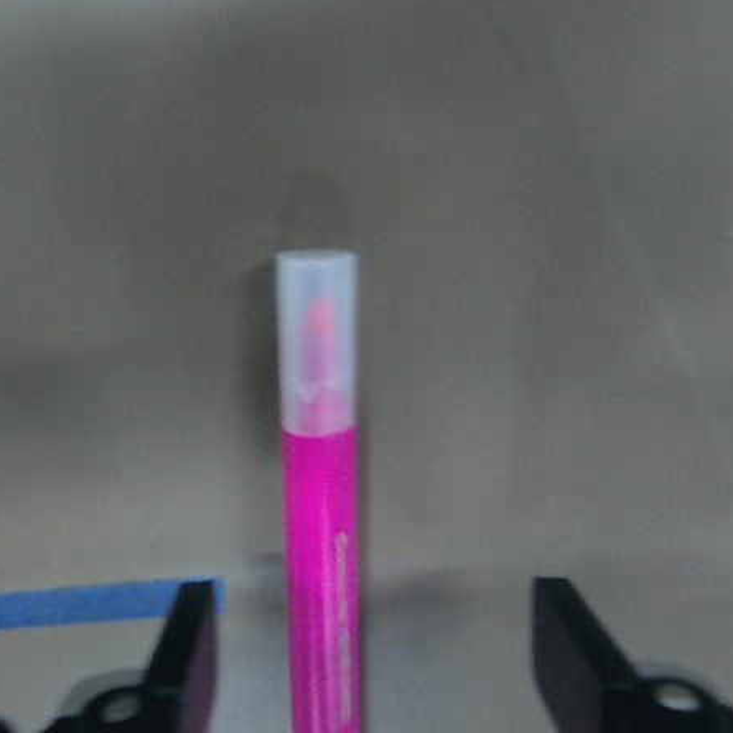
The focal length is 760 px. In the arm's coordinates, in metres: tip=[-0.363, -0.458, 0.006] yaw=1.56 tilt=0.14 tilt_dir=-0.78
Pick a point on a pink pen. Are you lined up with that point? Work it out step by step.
Pink pen: pixel (317, 279)
Going straight down, the gripper lands at: (373, 573)
Gap right in the picture ≈ -0.011 m
Gap up in the picture ≈ 0.070 m
Picture right, in the arm's axes = (cos(yaw), sin(yaw)) = (cos(1.56), sin(1.56)) = (0.011, 1.000)
Picture up, in the arm's axes = (-sin(yaw), cos(yaw)) = (-1.000, 0.011)
Move = gap right × picture right + gap up × picture up = -0.011 × (0.011, 1.000) + 0.070 × (-1.000, 0.011) = (-0.070, -0.010) m
Goal = tip + move = (-0.363, -0.458) + (-0.070, -0.010) = (-0.433, -0.468) m
Length of the move = √((-0.070)² + (-0.010)²) = 0.071 m
Lined up (within 0.02 m)? 0.071 ≥ 0.02, so no
